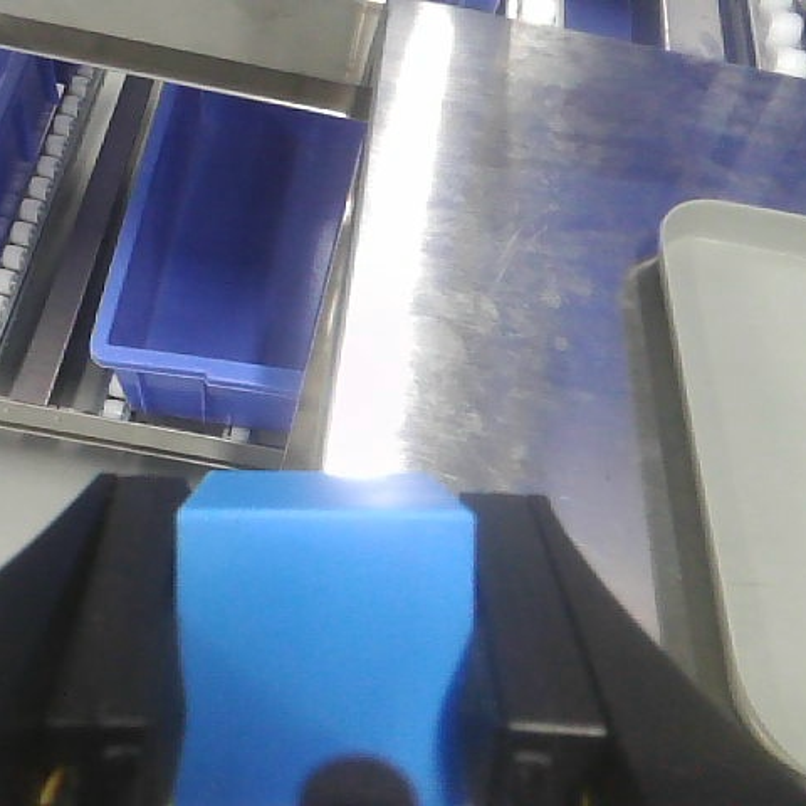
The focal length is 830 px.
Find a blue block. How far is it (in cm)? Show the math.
Location: (328, 638)
Edge pixels: (178, 638), (470, 640)
Size in pixels = sqrt((470 - 178)**2 + (640 - 638)**2) = 292 px
True size ~ 3.1 cm
Distance from the camera = focal length * true size / size in pixels = 830 * 3.1 / 292 = 8.8 cm
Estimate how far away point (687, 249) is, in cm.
37.6
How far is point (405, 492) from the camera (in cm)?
9.8
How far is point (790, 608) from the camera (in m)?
0.28
